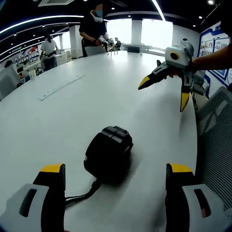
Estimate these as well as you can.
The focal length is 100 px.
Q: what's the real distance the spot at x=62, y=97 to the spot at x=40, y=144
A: 0.222 meters.
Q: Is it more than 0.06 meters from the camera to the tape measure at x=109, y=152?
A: Yep.
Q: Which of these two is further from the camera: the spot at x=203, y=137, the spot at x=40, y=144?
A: The spot at x=203, y=137.
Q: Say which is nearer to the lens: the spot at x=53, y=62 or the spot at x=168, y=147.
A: The spot at x=168, y=147.
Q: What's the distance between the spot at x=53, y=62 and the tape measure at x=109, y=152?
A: 2.801 meters.
